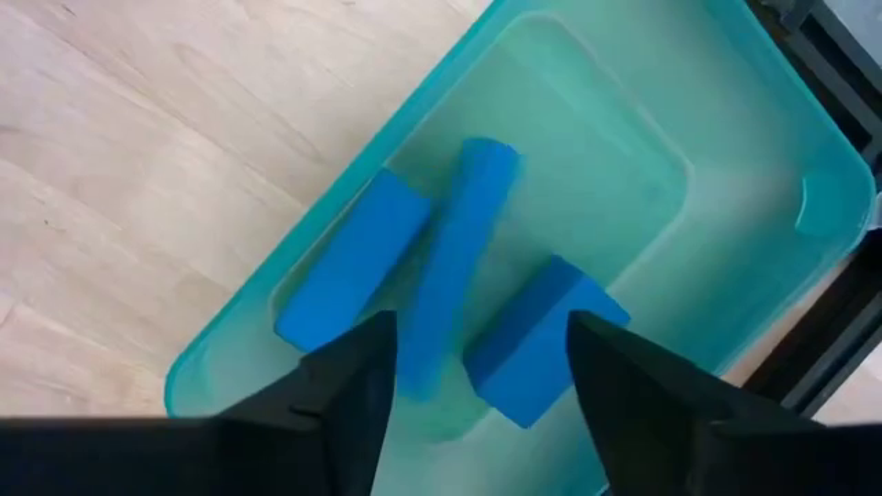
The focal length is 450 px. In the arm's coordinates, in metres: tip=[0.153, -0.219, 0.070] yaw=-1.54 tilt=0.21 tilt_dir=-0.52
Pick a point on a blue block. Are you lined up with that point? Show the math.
Blue block: at (516, 360)
Spot straight below the gripper: (457, 278)
Error right in the picture ~ 0.022 m
Error up in the picture ~ -0.032 m
Picture right, in the arm's axes = (cos(yaw), sin(yaw)) = (cos(-1.54), sin(-1.54)) = (0.031, -1.000)
Picture up, in the arm's axes = (-sin(yaw), cos(yaw)) = (1.000, 0.031)
Move = error right * picture right + error up * picture up = 0.022 * (0.031, -1.000) + (-0.032) * (1.000, 0.031) = (-0.031, -0.023) m
New position = tip + move = (0.153, -0.219) + (-0.031, -0.023) = (0.122, -0.242) m
Length of the move = sqrt((-0.031)**2 + (-0.023)**2) = 0.039 m
Lined up (within 0.02 m)? 0.039 >= 0.02, so no
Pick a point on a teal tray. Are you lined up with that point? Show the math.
Teal tray: at (693, 188)
Spot straight below the gripper: (457, 278)
Error right in the picture ~ 0.108 m
Error up in the picture ~ 0.032 m
Picture right, in the arm's axes = (cos(yaw), sin(yaw)) = (cos(-1.54), sin(-1.54)) = (0.031, -1.000)
Picture up, in the arm's axes = (-sin(yaw), cos(yaw)) = (1.000, 0.031)
Move = error right * picture right + error up * picture up = 0.108 * (0.031, -1.000) + 0.032 * (1.000, 0.031) = (0.035, -0.107) m
New position = tip + move = (0.153, -0.219) + (0.035, -0.107) = (0.188, -0.326) m
Length of the move = sqrt(0.035**2 + (-0.107)**2) = 0.113 m
Lined up (within 0.02 m)? 0.113 >= 0.02, so no
